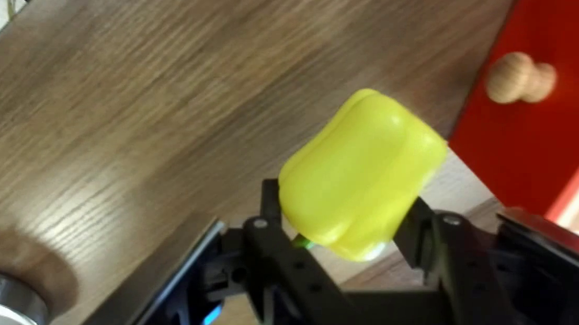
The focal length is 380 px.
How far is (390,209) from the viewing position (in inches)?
5.81

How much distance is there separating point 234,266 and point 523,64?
0.499 ft

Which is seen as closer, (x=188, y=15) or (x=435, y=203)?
(x=188, y=15)

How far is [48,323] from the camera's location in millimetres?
272

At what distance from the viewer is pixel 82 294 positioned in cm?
28.0

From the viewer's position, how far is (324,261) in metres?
0.298

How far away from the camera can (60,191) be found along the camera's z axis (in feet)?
0.763

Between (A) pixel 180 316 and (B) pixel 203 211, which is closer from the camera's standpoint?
(A) pixel 180 316

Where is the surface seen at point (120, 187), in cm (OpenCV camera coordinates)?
(-10.7, 1.6, 23.8)

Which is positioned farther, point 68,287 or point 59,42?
point 68,287

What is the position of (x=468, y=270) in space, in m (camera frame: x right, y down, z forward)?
(0.044, 0.027, 0.097)

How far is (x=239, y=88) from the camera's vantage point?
0.215 m

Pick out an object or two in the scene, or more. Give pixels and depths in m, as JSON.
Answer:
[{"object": "wooden knob", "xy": [520, 77], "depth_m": 0.173}, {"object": "yellow pepper", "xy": [360, 176], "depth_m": 0.145}]

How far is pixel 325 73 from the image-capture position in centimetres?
21.8

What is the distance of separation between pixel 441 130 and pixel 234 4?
15.0cm

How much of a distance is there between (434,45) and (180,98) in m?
0.146

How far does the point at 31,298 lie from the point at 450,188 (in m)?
0.303

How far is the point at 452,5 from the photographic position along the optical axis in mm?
208
